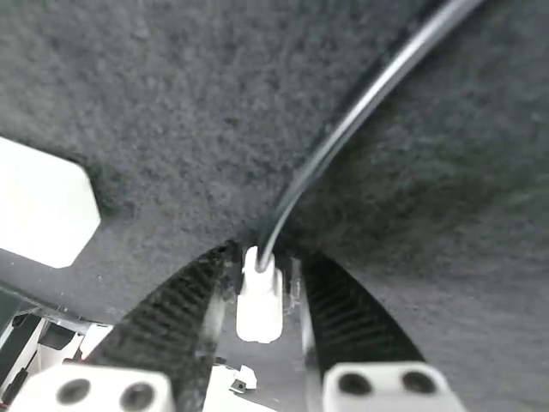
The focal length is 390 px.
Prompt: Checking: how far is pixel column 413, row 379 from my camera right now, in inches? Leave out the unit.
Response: 3.0

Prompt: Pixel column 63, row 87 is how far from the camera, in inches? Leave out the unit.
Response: 3.4

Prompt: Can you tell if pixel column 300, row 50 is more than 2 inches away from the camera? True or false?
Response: true

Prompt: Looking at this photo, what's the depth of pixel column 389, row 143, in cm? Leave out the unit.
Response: 7.6

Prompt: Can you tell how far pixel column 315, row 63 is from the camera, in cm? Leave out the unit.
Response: 6.6

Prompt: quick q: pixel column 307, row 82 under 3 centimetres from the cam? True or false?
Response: false

